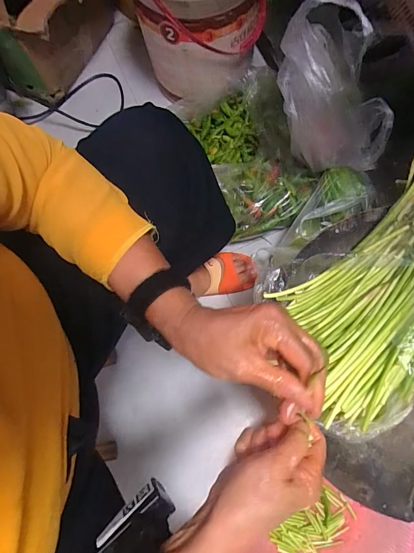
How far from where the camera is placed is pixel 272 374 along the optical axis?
273 millimetres

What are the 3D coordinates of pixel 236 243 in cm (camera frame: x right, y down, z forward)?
(7.7, -7.9, 83.7)

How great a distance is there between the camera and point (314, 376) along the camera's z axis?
26.2 centimetres

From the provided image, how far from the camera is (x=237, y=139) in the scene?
2.597 feet

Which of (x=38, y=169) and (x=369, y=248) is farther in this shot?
(x=369, y=248)

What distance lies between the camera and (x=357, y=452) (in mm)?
432

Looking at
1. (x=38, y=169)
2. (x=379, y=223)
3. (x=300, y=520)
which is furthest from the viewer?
(x=300, y=520)

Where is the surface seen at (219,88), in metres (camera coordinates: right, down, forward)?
(0.038, -0.481, 0.878)

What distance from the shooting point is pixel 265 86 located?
783 mm

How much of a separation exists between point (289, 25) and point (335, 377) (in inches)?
21.23

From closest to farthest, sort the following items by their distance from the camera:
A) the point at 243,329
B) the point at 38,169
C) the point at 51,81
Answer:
the point at 243,329 → the point at 38,169 → the point at 51,81

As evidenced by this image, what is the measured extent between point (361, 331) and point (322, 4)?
496 millimetres

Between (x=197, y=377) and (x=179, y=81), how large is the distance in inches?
28.92

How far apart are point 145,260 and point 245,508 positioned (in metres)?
0.226

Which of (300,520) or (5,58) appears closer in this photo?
(300,520)

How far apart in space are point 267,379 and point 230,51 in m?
0.774

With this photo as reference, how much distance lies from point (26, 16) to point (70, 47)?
5.52 inches

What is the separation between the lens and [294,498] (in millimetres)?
276

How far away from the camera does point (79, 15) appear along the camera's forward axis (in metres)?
0.863

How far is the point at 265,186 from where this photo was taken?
2.393ft

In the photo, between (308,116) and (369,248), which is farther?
(308,116)

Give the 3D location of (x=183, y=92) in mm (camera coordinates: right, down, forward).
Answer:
(-58, -488, 917)

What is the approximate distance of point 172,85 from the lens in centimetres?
90.9
